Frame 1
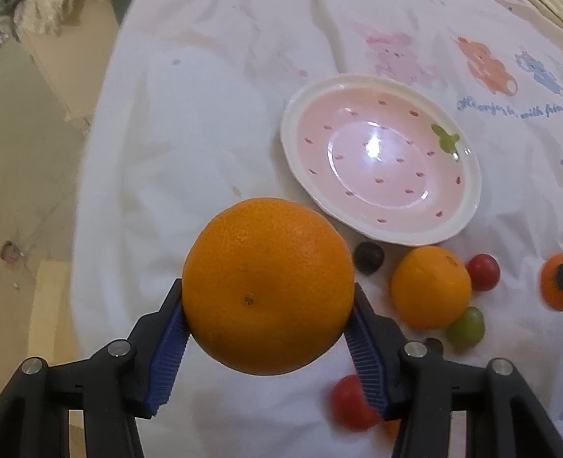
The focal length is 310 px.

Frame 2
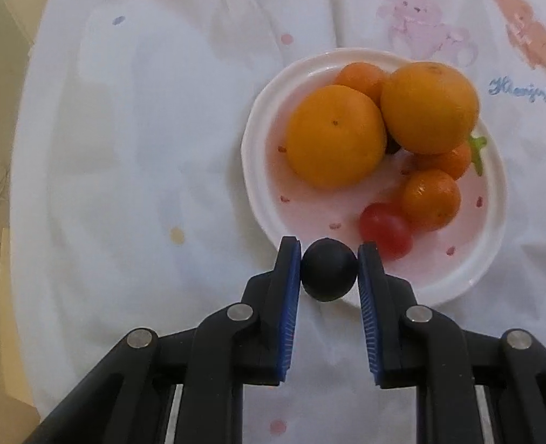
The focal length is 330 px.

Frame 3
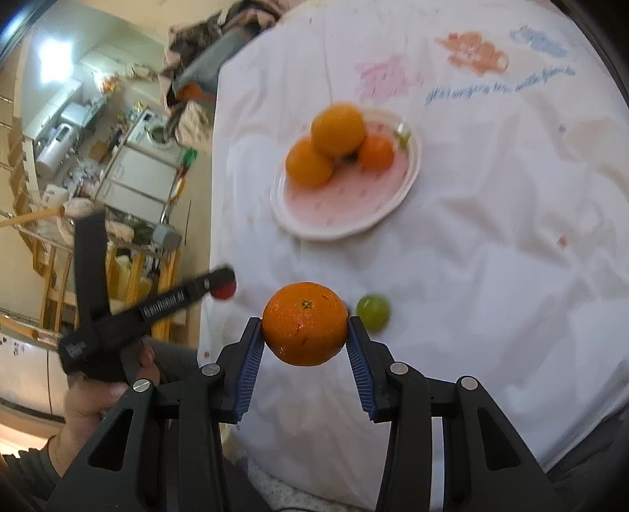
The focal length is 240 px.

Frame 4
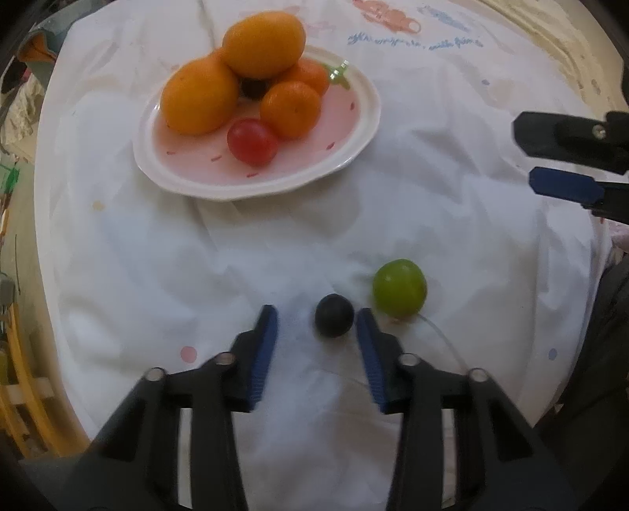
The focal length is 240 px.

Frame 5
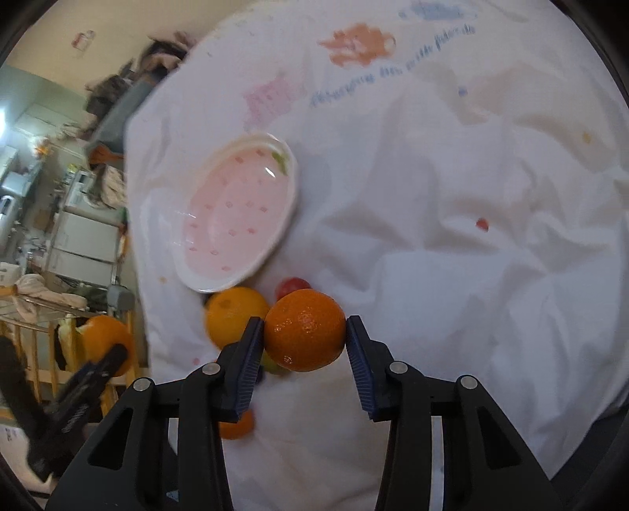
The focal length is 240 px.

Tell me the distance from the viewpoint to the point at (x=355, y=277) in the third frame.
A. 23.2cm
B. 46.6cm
A. 23.2cm
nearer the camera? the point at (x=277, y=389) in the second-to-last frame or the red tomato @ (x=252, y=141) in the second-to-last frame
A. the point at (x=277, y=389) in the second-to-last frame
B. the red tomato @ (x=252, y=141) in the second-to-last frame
A. the point at (x=277, y=389) in the second-to-last frame
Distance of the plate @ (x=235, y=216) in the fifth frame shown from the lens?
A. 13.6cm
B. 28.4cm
B. 28.4cm
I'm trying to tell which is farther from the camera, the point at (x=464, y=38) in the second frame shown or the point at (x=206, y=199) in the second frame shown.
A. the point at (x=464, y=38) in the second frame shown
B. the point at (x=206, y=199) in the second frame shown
A. the point at (x=464, y=38) in the second frame shown
